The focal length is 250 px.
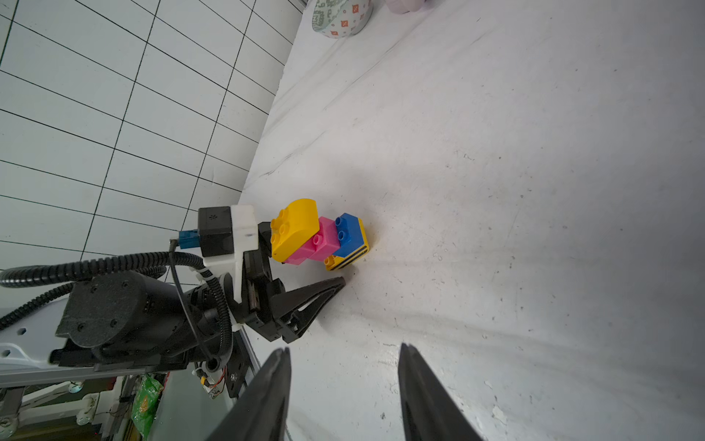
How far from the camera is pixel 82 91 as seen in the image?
19.48 inches

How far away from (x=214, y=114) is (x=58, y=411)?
136.4 centimetres

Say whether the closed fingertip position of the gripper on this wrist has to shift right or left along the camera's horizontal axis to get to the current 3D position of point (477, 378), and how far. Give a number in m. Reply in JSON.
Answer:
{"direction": "right", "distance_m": 0.093}

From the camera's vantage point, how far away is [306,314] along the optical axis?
0.273 m

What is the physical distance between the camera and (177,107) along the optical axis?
587mm

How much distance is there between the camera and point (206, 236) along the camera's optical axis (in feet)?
0.660

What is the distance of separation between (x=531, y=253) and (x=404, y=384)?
5.29 inches

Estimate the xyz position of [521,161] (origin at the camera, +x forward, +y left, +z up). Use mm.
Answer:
(183, -133, 41)

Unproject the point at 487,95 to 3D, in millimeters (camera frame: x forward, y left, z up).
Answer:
(214, -126, 101)

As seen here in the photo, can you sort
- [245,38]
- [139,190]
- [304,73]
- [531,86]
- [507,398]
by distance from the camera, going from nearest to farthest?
[507,398], [531,86], [304,73], [139,190], [245,38]

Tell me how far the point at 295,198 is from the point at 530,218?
333 millimetres

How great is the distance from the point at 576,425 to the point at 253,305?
24.3 centimetres

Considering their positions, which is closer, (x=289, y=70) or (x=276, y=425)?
(x=276, y=425)

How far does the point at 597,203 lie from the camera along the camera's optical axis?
0.482 ft

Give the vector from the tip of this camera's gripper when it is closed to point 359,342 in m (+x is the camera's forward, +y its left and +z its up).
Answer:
(0.157, -0.017, -0.066)

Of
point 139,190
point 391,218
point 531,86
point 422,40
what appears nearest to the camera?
point 531,86

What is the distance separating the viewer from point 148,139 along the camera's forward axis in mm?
570

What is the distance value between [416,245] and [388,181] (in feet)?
0.260

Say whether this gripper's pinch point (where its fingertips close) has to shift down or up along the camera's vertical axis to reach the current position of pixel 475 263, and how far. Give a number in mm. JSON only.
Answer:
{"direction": "up", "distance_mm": 20}

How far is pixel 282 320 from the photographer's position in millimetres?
241

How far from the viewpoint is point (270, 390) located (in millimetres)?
74

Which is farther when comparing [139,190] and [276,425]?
[139,190]

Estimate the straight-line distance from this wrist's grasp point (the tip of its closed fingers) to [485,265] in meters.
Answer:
0.140

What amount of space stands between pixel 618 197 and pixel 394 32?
304 millimetres

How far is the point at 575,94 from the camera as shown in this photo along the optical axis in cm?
16.8

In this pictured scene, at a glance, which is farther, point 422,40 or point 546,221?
point 422,40

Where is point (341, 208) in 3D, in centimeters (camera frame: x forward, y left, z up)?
(32.5, 0.1, 1.5)
